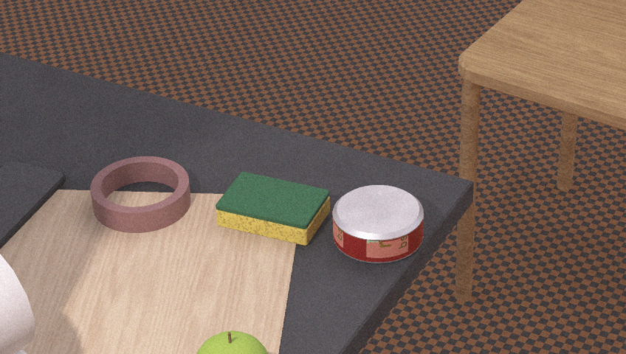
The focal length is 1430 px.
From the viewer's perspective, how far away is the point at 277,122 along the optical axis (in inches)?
113.07

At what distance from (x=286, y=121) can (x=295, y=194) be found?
1.51 m

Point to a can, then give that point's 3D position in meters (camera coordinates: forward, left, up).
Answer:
(378, 224), at (1.310, -0.060, -0.044)

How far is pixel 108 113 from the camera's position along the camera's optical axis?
1.55 m

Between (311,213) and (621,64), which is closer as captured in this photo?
(311,213)

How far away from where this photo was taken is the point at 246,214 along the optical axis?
1346mm

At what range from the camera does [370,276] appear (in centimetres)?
130.4

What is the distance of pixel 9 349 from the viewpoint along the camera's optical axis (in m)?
1.11

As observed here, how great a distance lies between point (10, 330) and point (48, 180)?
0.35 m

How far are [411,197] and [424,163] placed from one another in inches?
55.12

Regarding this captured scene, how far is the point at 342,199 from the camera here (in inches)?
52.93

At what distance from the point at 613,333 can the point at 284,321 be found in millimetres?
1189

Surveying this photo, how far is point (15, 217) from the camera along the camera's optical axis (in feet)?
4.52

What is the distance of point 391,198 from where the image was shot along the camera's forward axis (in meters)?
1.34

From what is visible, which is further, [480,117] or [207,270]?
[480,117]

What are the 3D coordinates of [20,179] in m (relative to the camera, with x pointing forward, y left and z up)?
(1.432, 0.294, -0.003)

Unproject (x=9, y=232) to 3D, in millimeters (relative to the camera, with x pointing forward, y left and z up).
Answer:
(1361, 289, -53)

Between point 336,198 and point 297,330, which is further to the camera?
point 336,198
